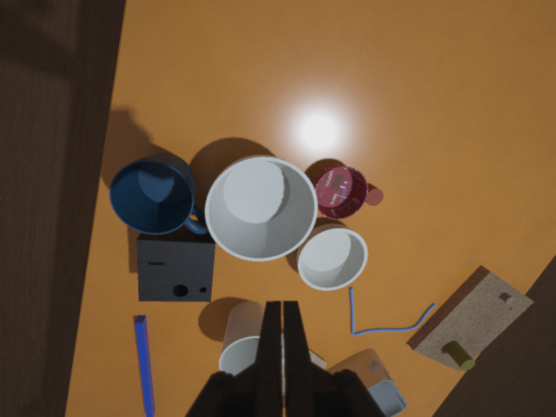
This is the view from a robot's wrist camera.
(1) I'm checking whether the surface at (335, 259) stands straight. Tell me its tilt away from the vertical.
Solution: 90 deg
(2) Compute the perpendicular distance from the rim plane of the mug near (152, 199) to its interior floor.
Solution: 6.6 centimetres
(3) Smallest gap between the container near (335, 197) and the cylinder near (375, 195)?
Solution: 0.5 centimetres
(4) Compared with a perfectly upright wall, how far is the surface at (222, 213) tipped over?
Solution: 16 deg
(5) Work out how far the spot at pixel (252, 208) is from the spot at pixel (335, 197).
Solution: 11.6 centimetres
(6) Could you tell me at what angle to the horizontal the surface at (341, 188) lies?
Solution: 0 deg
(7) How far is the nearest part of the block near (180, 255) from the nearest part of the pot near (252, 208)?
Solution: 0.7 centimetres
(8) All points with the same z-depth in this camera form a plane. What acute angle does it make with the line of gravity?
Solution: 66 deg
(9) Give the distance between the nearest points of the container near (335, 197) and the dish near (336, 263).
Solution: 1.1 centimetres
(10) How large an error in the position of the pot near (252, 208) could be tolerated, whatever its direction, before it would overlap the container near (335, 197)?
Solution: 1.3 centimetres
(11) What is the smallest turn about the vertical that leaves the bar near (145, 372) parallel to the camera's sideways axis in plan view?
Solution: 84 deg
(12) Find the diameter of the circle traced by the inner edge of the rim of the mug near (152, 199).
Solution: 7.5 centimetres
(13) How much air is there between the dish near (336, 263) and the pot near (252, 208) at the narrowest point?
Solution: 3.3 centimetres
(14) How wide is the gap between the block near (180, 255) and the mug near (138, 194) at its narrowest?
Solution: 0.6 centimetres
